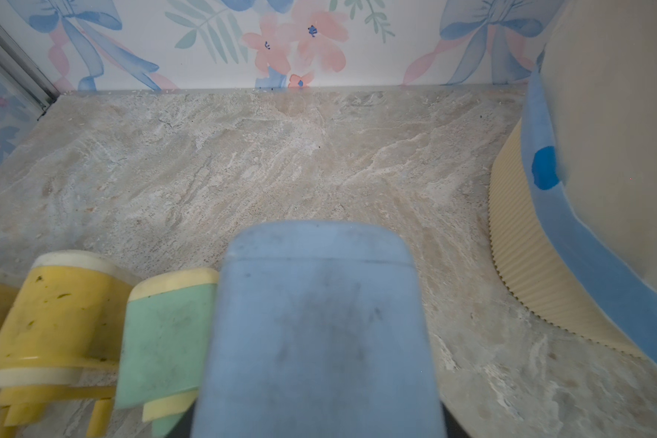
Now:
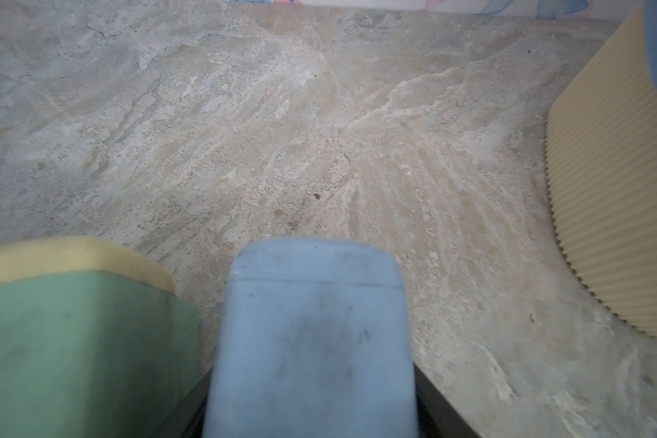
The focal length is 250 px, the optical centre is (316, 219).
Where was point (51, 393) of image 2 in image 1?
[201, 336]
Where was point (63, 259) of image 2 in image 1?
[197, 278]
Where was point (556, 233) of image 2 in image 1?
[492, 255]
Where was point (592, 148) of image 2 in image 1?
[507, 196]
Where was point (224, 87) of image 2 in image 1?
[255, 159]
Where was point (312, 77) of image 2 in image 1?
[317, 148]
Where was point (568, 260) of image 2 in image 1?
[500, 275]
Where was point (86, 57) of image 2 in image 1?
[160, 143]
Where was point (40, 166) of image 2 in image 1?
[138, 222]
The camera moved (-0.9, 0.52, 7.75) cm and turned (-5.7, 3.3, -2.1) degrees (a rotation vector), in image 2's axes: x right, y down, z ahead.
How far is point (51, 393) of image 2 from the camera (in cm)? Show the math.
Same point in image 1: (201, 336)
Lens distortion: small, but non-square pixels can throw off triangulation
Depth ≈ 5.8 cm
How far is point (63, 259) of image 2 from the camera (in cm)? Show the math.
Same point in image 1: (197, 278)
Lens distortion: small
Without the rotation = (197, 278) rotated by (5.7, -3.3, 2.1) degrees = (179, 249)
Parallax in x = 179 - 63 = 116 px
Pixels from centre = 179 - 316 = -137 px
Depth = (focal length · move right - pixels from centre · move ahead) / parallax = (250 · (-0.9) - (-137) · 7.75) / 116 = (-225 - (-1061.75)) / 116 = 836.75 / 116 = 7.2 cm
